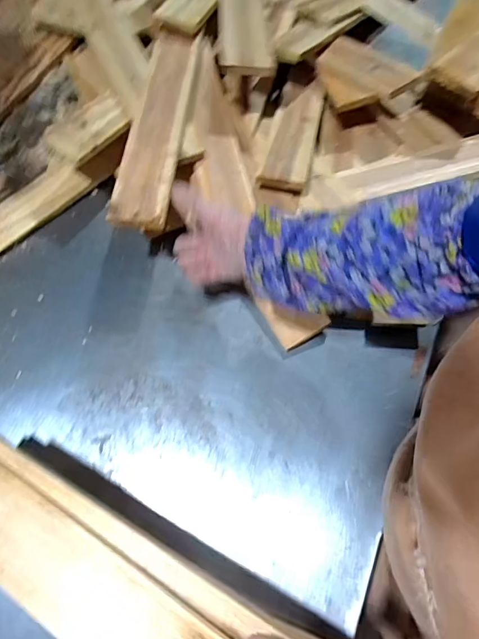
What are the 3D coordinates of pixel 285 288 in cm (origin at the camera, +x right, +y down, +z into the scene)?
(5.5, -3.6, 46.9)

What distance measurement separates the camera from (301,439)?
1.844 ft

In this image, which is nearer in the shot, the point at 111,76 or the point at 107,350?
the point at 107,350

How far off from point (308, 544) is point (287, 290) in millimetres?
329

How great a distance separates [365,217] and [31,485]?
44.3 centimetres

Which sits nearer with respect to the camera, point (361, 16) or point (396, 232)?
point (396, 232)

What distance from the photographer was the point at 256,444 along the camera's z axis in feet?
1.82

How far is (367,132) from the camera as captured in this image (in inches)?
28.73

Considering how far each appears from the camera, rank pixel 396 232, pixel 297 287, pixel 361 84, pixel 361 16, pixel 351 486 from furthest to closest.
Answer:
pixel 361 16, pixel 361 84, pixel 351 486, pixel 297 287, pixel 396 232

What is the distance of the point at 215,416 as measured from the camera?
574 millimetres

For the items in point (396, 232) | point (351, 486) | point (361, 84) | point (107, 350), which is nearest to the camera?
point (396, 232)

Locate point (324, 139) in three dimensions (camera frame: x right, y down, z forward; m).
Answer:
(0.158, -0.337, 0.743)

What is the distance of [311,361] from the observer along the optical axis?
0.60m

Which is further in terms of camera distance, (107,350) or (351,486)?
(107,350)

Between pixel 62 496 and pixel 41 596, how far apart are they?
0.09m

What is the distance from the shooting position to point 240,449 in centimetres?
55.7

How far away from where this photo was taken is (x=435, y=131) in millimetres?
693

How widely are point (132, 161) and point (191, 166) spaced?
110mm

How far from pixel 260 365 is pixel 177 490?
210mm

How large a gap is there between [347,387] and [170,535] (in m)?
0.32

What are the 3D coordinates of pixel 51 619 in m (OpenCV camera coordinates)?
(-0.172, 0.274, 0.363)

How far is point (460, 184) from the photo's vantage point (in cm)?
34.2

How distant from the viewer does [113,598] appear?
0.37 m
